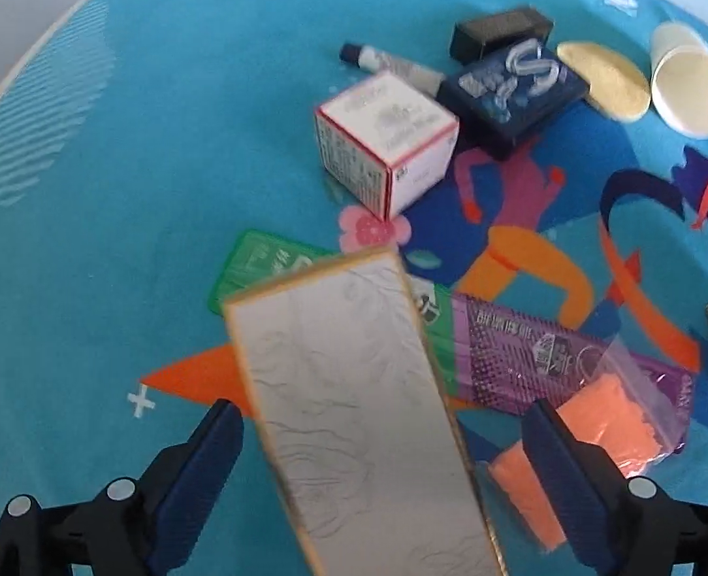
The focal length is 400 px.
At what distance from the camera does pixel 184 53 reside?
0.763 ft

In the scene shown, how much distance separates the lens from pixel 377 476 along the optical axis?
9.7cm

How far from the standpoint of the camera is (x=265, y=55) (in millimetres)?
225

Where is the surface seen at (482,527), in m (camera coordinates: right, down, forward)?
(0.034, 0.065, 0.092)

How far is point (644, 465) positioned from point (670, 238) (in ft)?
0.434

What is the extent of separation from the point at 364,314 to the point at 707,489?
0.201 meters

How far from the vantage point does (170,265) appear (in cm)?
17.5

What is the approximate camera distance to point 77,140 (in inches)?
8.25

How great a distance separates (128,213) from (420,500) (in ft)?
0.621

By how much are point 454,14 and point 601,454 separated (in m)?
0.296

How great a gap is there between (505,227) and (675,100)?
203 millimetres

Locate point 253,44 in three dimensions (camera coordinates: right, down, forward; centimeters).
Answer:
(-7.0, -16.3, 23.1)

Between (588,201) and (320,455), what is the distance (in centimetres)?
18.0

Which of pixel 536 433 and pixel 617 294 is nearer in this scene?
pixel 536 433

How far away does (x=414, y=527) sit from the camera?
0.304ft

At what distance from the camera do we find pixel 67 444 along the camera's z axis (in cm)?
14.5

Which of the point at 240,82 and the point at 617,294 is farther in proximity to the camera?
the point at 240,82

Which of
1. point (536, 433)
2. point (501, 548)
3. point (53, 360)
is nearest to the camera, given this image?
point (536, 433)

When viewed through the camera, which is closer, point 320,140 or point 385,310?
point 385,310

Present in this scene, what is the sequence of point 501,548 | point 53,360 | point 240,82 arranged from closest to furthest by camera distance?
point 501,548, point 53,360, point 240,82

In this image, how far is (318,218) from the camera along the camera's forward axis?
0.181 m

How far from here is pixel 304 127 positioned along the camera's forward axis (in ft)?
0.657

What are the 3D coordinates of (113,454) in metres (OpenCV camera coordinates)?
(-0.108, 0.071, 0.145)
